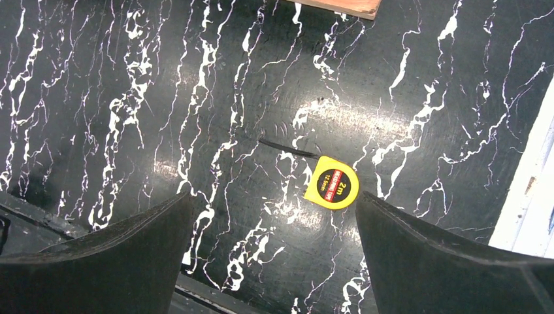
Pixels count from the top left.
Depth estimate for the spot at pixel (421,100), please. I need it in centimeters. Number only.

32.5

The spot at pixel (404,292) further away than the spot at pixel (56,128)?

No.

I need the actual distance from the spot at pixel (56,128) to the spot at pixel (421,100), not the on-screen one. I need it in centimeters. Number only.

54.7

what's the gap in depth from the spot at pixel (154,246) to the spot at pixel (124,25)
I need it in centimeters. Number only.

32.1

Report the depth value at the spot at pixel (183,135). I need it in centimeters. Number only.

40.2

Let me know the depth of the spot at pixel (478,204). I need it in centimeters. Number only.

31.4

